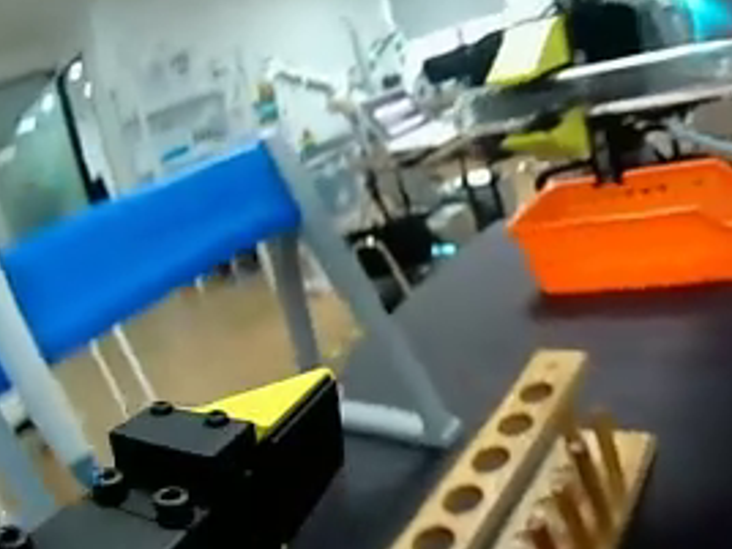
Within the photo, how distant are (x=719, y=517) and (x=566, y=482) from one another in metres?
0.10

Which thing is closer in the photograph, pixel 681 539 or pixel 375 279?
pixel 681 539

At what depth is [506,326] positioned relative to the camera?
0.61 m

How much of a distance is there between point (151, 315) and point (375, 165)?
2834mm

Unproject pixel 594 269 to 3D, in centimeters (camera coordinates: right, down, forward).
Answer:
(23.8, -0.2, 57.9)

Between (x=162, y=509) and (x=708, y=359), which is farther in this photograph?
(x=708, y=359)

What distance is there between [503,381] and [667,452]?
18.8 centimetres

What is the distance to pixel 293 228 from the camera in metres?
0.43

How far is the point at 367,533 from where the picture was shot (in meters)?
0.40

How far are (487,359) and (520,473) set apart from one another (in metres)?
0.28

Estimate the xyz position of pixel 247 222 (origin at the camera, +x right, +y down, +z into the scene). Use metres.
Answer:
(-0.084, -0.033, 0.403)

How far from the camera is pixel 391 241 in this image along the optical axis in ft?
4.78

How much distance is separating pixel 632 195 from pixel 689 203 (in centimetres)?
7.3

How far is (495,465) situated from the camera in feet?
1.01

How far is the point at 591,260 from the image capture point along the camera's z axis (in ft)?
1.88

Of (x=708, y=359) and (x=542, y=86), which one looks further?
(x=708, y=359)

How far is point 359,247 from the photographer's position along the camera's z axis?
4.822 feet

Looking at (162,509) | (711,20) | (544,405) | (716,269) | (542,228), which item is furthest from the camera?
(542,228)

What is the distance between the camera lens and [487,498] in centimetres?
26.9

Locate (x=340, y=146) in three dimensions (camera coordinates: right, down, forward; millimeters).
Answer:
(-172, -771, 3515)

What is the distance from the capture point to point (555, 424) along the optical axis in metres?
0.31

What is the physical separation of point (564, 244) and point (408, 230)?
877mm

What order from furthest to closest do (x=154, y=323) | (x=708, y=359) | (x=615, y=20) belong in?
(x=154, y=323) > (x=708, y=359) > (x=615, y=20)
